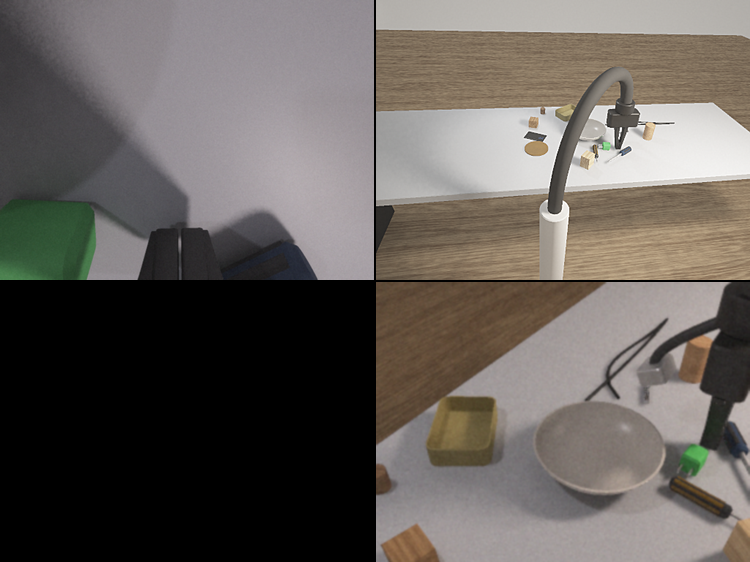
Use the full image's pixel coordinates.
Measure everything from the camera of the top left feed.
Q: What is the depth value of the charger located at (46, 240) (mm)?
A: About 82 mm
Q: Range to the point at (62, 210) (mm)?
A: About 93 mm
Q: Is the distance from the camera to the point at (114, 198) smaller than the distance from the camera to the point at (111, 21)?
A: Nope
Q: In this picture, how far from the camera is the point at (84, 25) (mm)?
A: About 73 mm
Q: How much is the distance from the point at (62, 210) to the charger located at (46, 240) (mm)?
A: About 13 mm
Q: the point at (135, 179) further than 230 mm from cam
A: Nope
Q: The point at (358, 258) — depth (mm)?
A: About 125 mm
